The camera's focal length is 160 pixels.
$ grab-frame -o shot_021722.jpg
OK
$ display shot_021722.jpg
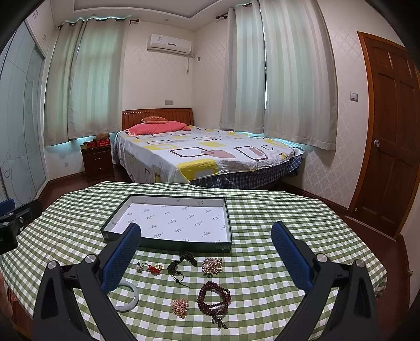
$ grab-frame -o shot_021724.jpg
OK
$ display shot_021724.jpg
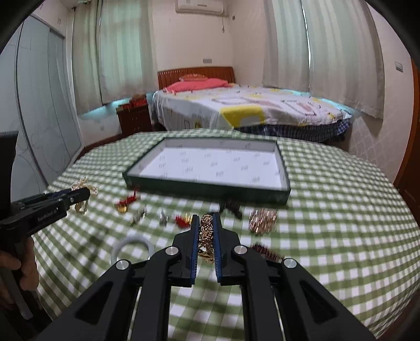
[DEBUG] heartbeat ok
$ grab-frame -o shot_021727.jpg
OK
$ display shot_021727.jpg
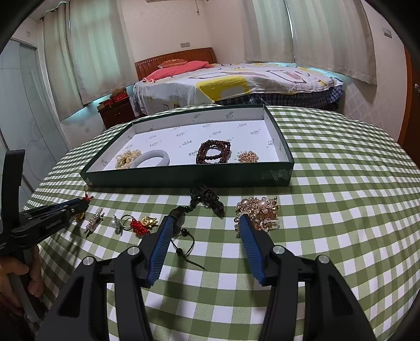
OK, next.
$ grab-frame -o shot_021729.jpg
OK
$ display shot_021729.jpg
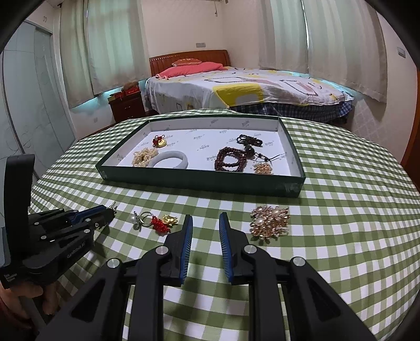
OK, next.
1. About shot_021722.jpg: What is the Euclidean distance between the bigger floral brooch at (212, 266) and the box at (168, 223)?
19.5 cm
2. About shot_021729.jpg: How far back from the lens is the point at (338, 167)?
21.6 cm
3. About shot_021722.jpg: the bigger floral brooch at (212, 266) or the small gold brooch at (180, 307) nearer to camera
the small gold brooch
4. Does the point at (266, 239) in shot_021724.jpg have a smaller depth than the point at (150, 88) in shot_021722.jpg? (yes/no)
yes
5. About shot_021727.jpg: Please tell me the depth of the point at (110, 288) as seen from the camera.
10.8 cm
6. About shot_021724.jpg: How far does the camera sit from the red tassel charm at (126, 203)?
27.6 cm
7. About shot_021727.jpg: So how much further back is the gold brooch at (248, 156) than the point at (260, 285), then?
11.2 cm
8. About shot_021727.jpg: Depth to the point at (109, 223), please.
17.4 cm
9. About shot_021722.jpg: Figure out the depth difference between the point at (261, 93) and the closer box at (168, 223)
123.0 cm
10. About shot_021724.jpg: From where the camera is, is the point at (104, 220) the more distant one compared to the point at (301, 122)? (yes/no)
no
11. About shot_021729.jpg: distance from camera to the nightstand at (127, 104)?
179.1 cm
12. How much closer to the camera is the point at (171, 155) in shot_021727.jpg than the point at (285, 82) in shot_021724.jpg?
122.9 cm
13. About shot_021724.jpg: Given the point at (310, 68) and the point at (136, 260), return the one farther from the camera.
the point at (310, 68)
